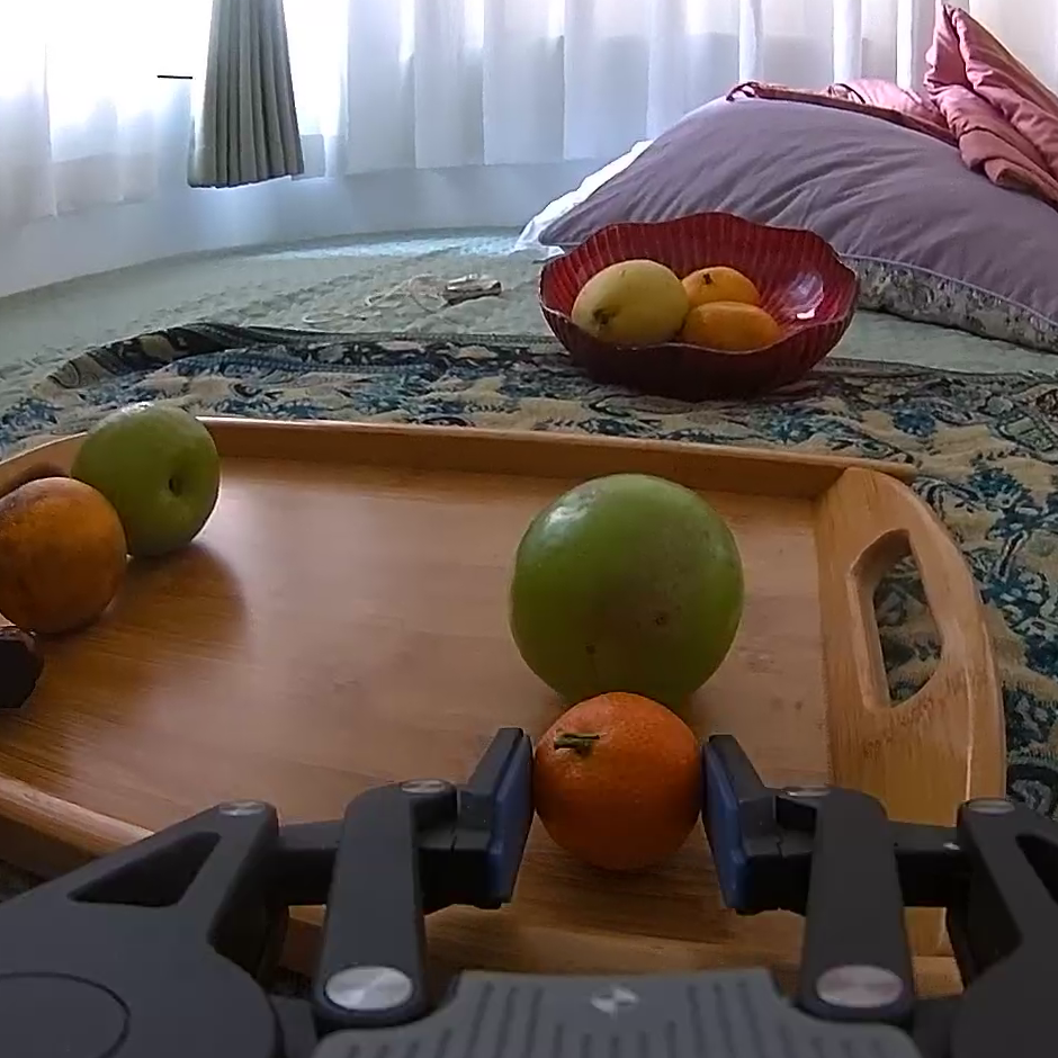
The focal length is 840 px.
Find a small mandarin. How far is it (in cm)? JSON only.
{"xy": [618, 780], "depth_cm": 12.9}
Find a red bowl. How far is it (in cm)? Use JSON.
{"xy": [697, 302], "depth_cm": 55.5}
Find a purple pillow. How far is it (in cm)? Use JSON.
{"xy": [866, 189], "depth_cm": 84.8}
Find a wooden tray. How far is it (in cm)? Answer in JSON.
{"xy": [359, 617], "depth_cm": 25.3}
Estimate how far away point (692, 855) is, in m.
0.168
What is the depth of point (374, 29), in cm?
150.1
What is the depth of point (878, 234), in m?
0.820
